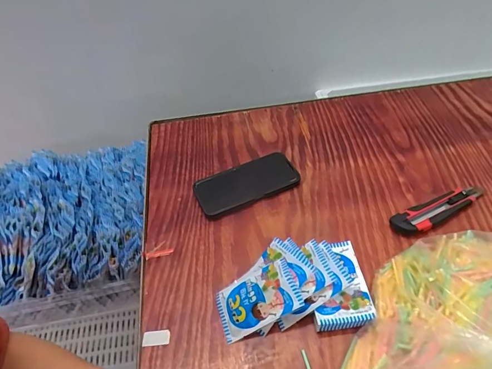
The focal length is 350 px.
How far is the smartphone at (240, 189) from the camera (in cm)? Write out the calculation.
Edge pixels: (198, 204), (293, 166)
Actual size across the view: about 16.9 cm
Apparent size = sqrt((293 - 198)^2 + (204 - 166)^2) = 102 px
Distance from the camera = focal length * actual size / apparent size = 350 * 16.9 / 102 = 58.0 cm
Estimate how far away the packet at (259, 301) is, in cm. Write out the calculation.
Edge pixels: (221, 324), (297, 283)
Actual size across the view: about 10.5 cm
Apparent size = sqrt((297 - 221)^2 + (324 - 283)^2) = 86 px
Distance from the camera = focal length * actual size / apparent size = 350 * 10.5 / 86 = 42.7 cm
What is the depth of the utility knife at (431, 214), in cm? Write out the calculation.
Edge pixels: (391, 229), (484, 191)
Actual size across the view: about 14.8 cm
Apparent size = sqrt((484 - 391)^2 + (229 - 191)^2) = 100 px
Distance from the camera = focal length * actual size / apparent size = 350 * 14.8 / 100 = 51.8 cm
